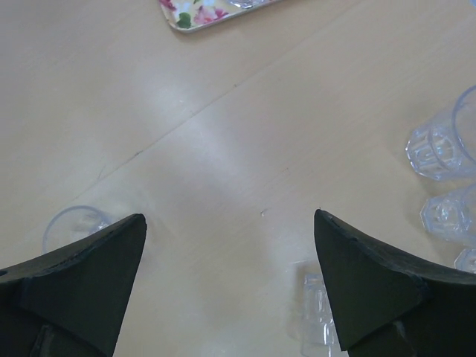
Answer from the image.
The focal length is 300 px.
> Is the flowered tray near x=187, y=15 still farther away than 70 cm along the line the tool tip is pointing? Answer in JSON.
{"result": false}
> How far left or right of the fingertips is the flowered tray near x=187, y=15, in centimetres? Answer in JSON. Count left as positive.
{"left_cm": 5.7}
